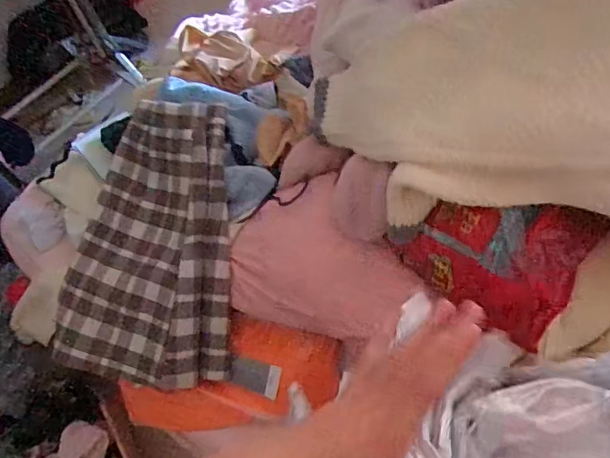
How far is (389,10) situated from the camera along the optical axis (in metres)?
0.639

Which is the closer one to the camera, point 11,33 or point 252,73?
point 252,73

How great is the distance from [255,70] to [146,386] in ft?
1.796

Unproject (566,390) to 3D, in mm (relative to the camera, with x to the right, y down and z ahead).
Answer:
(126, 78, 247)

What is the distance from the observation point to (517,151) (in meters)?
0.509

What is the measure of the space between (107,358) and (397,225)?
47.3 cm

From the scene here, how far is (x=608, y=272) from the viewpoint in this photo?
64.5 centimetres

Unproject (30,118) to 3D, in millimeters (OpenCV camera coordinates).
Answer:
(-872, -349, 1628)

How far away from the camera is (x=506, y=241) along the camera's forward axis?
552mm

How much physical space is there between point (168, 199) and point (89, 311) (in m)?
0.204

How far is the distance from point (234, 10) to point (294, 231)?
0.640 m

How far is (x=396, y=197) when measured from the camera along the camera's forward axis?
0.566 m

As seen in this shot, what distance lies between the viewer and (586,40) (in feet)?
1.478

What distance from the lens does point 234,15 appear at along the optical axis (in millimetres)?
1084

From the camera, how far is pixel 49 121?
169.4 cm

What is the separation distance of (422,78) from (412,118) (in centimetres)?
4.4

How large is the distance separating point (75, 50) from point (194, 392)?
137.3cm

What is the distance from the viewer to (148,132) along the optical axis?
82.8 cm

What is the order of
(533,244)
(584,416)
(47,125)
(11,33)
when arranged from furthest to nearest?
(47,125) > (11,33) > (533,244) > (584,416)

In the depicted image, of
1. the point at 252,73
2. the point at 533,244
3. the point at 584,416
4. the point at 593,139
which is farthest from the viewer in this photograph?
the point at 252,73

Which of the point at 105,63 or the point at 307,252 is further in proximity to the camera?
the point at 105,63

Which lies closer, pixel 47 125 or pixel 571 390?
pixel 571 390

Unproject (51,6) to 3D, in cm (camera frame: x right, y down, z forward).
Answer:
(-77.8, -68.2, 157.4)
